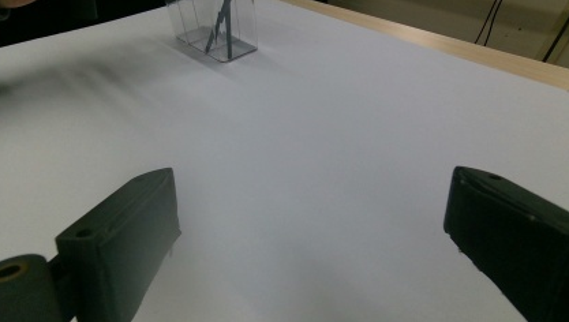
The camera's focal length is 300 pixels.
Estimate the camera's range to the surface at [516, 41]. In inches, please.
The surface at [516, 41] sits about 46.1 in away.
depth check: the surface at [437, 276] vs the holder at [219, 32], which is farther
The holder at [219, 32], I'd say.
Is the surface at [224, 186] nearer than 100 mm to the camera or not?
No
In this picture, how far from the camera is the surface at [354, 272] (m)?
The camera is 0.172 m from the surface at [354, 272].
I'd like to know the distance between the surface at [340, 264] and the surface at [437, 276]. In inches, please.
Around 2.2 in.
